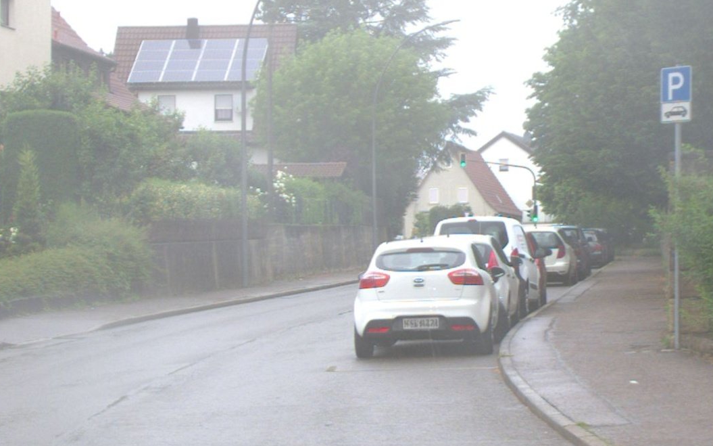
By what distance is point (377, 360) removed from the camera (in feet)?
89.3

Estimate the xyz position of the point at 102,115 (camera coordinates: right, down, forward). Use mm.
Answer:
(-6674, -2803, 60897)

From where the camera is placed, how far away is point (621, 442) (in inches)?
627

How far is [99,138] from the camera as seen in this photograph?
55.3 m

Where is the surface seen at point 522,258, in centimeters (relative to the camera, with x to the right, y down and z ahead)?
(242, 51, 3369)

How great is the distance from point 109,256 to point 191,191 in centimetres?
871

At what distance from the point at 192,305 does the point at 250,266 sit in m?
17.9

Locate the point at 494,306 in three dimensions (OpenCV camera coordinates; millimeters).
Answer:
(1701, 1023, 28510)

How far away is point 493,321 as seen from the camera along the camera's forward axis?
28.6 metres

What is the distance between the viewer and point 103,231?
168 ft

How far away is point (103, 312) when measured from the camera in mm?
41982

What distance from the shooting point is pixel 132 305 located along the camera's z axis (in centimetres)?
4524

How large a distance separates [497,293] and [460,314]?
52 cm

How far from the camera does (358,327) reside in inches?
1128

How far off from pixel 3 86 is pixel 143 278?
16302 mm

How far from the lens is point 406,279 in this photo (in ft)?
94.0
